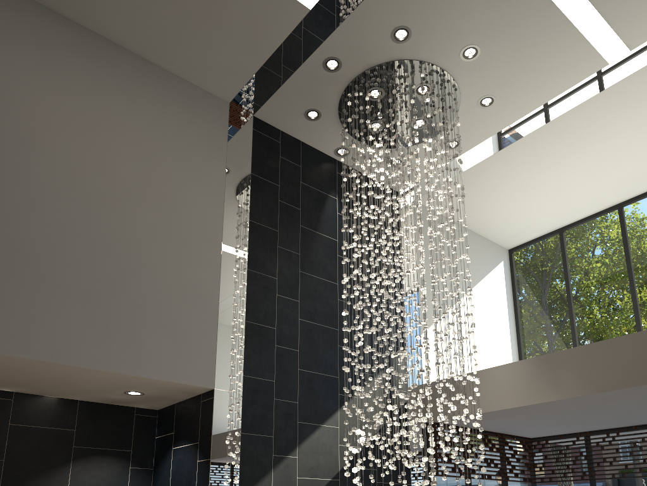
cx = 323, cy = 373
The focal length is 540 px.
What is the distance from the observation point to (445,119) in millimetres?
5554

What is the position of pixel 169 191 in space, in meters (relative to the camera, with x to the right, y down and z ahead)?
(-1.46, -1.72, 5.14)

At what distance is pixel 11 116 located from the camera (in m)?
4.36

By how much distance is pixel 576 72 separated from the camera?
5.43 meters

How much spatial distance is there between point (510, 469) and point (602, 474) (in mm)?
1157

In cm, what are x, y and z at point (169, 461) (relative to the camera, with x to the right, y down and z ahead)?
(-157, 89, 555)

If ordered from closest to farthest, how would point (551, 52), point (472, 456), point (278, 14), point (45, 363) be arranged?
point (45, 363) < point (278, 14) < point (551, 52) < point (472, 456)

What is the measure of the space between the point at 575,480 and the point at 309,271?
467 centimetres

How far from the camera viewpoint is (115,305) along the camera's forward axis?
15.1 ft

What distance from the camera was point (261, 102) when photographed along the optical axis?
5826mm

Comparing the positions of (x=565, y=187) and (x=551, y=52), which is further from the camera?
(x=565, y=187)

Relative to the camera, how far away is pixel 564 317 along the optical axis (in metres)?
8.07

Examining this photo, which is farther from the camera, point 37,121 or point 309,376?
point 309,376

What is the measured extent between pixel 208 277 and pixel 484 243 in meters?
5.08

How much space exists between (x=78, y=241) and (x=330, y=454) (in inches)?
123

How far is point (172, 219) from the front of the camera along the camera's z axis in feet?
16.7

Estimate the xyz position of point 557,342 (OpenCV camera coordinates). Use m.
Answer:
(3.48, -0.47, 8.09)

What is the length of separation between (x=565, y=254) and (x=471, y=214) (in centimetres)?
159

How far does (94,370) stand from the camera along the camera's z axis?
173 inches

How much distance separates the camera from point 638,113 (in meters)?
5.98

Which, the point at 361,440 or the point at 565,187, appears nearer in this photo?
the point at 361,440

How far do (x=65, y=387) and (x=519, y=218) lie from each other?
6555 mm

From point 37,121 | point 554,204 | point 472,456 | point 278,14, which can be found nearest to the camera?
point 37,121
